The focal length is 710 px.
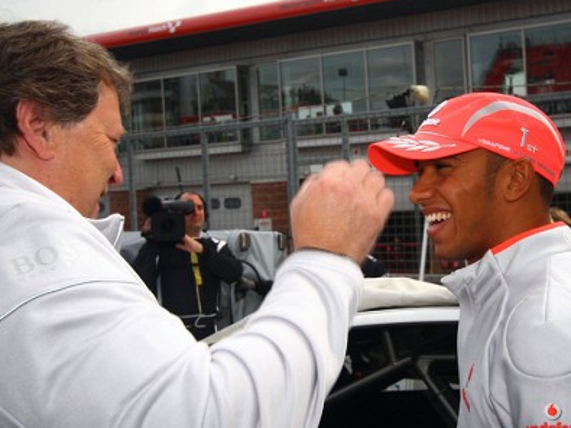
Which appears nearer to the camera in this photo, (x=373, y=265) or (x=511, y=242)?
(x=511, y=242)

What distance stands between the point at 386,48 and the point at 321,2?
1.51 m

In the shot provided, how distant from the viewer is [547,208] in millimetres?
2002

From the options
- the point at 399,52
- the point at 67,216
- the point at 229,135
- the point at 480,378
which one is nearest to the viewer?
the point at 67,216

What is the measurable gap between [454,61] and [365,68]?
174 cm

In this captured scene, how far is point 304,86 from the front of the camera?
14.3 m

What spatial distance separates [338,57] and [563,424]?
42.5 ft

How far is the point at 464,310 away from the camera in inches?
76.7

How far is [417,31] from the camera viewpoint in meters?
13.2

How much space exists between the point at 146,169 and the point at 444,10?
689cm

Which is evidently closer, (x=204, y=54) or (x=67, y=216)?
(x=67, y=216)

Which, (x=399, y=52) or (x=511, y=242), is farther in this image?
(x=399, y=52)

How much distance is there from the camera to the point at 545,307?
1545 millimetres

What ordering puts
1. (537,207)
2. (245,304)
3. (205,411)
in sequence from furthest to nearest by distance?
(245,304) > (537,207) > (205,411)

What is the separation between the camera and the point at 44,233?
1103mm

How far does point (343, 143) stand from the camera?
7.36 m

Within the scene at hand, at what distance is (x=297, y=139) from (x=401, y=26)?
22.3 ft

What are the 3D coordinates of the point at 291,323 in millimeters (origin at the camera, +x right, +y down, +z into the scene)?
(9, 166, 1088)

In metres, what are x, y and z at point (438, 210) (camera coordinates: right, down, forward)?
(0.44, -0.01, 2.04)

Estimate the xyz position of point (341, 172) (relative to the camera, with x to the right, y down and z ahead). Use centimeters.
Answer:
(10, -7, 127)

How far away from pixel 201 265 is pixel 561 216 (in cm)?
274

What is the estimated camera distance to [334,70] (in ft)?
45.8

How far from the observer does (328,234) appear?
3.96ft
